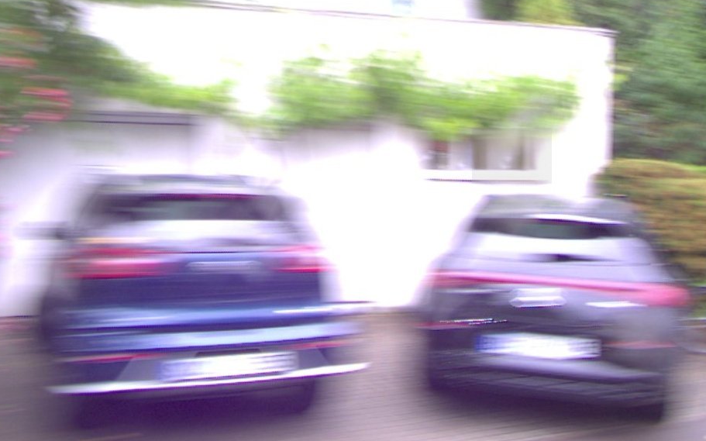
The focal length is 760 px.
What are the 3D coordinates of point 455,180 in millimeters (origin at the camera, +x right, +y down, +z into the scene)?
(1240, -475, 9574)

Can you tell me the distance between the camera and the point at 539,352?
4.75m

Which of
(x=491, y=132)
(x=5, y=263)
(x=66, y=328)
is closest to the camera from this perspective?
(x=66, y=328)

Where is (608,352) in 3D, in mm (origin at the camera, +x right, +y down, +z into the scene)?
(1500, 749, 4682)

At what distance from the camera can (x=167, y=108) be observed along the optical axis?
818 cm

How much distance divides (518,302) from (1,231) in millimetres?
5958

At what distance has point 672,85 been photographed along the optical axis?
11.3 metres

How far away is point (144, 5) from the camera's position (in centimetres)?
363

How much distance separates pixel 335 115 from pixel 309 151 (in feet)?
1.99

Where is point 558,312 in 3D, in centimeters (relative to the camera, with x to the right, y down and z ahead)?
(123, 54, 475)

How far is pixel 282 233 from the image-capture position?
14.9ft

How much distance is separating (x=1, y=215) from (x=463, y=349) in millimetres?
5712

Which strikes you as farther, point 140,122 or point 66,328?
point 140,122

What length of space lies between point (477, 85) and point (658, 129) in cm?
525

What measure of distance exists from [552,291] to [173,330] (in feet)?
7.56

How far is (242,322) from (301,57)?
16.7 ft

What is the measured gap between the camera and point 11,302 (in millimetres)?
8247

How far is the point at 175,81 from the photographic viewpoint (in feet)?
26.7

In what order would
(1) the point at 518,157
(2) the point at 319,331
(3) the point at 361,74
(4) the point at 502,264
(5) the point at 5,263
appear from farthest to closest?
(1) the point at 518,157
(3) the point at 361,74
(5) the point at 5,263
(4) the point at 502,264
(2) the point at 319,331

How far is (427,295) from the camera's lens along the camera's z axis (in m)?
4.96

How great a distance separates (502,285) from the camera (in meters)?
4.83

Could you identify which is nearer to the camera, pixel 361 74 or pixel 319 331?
pixel 319 331

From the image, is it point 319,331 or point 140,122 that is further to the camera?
point 140,122
